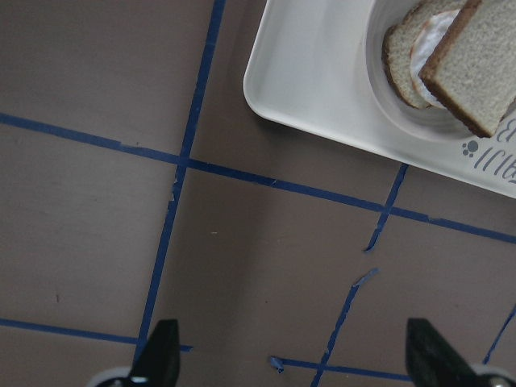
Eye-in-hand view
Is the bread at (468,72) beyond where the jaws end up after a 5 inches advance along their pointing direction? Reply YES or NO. YES
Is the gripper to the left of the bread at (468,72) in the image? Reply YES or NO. YES
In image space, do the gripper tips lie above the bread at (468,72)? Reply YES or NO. NO
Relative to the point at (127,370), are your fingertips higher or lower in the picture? higher
